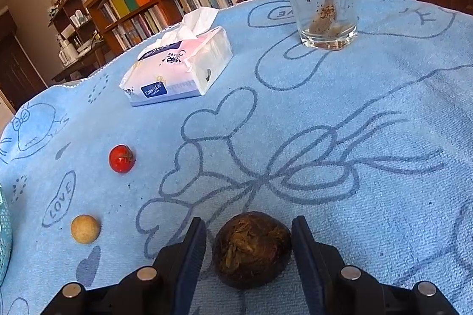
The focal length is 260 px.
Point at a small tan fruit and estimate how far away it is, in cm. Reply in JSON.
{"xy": [85, 228], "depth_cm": 18.0}
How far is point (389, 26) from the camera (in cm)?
23.6
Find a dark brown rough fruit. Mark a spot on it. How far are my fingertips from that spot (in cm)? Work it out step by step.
Where the fingertips would meet: at (250, 228), depth ≈ 12.9 cm
Dark brown rough fruit: at (251, 254), depth ≈ 10.4 cm
Ahead = object depth - fingertip depth = 10.4 - 12.9 = -2.5 cm
Right of the fingertips ≈ 0.0 cm
Down from the fingertips ≈ 0.5 cm
Total distance = √(ahead² + right² + down²) = √((-2.5)² + 0.0² + 0.5²) = 2.5 cm
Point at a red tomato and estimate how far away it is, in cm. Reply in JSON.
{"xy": [121, 158], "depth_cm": 22.5}
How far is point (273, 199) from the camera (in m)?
0.157
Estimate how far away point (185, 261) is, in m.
0.084
